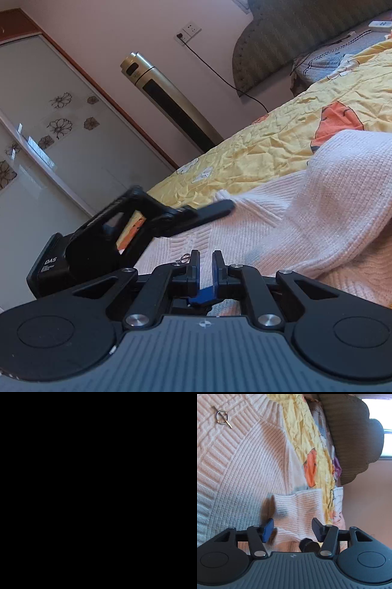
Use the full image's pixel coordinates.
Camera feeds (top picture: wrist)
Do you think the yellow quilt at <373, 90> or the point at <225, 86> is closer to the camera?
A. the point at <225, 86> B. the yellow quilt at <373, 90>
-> B
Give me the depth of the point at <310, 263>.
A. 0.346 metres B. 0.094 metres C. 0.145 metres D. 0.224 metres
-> C
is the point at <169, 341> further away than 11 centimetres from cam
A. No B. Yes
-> A
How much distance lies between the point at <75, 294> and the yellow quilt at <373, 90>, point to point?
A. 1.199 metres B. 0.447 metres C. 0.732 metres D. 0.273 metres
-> B
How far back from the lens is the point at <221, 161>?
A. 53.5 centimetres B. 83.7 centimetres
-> A
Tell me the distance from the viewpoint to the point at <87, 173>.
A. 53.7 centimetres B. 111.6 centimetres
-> B
